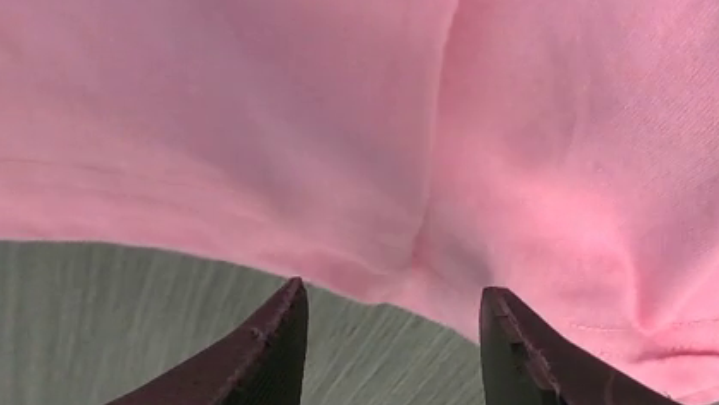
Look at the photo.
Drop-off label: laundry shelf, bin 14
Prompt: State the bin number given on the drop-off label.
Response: The label gives bin 14.

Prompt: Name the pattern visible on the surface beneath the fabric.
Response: Fine streaks, like wood grain

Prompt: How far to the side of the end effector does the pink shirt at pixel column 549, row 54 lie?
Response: right: 3.2 cm

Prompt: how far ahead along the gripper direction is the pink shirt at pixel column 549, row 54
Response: approximately 3.1 cm

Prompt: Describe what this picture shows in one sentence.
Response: A piece of pink fabric with folds and a stitched hem lies on a grey-green streaked surface, with two dark gripper fingers at the bottom of the view.

